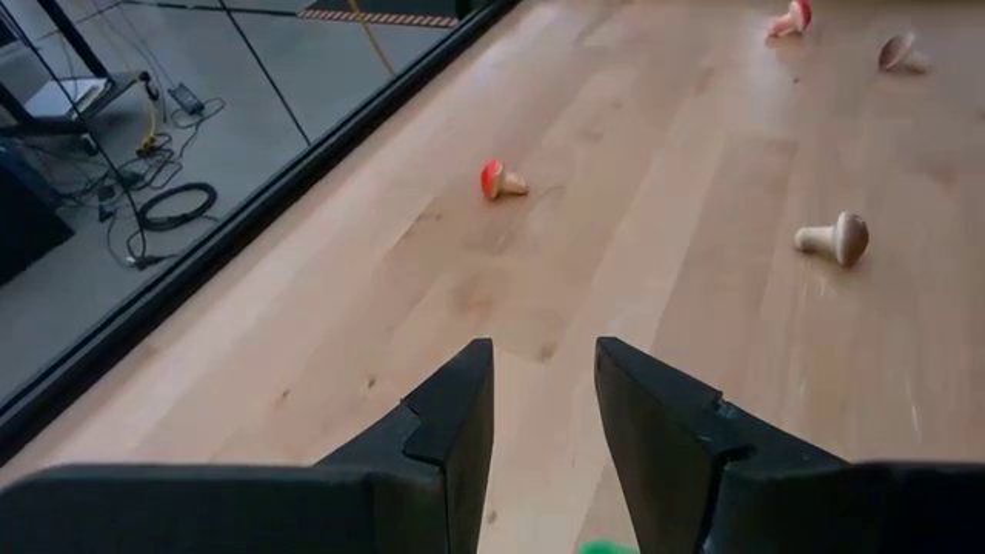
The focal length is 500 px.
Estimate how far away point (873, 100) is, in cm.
39.3
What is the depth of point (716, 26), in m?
0.516
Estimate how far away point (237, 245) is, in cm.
37.6
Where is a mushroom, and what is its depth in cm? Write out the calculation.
Position in the image: (839, 239)
Opposite edges: (826, 253), (840, 214)
Span in pixels = √((840 − 826)² + (253 − 214)²) = 41 px
Real span ≈ 2.3 cm
Depth = focal length × real span / span in pixels = 500 × 2.3 / 41 = 28.0 cm
